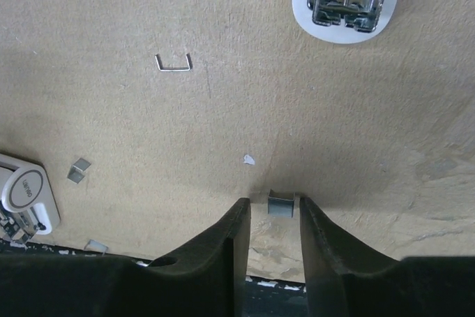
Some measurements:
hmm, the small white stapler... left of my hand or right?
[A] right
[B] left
B
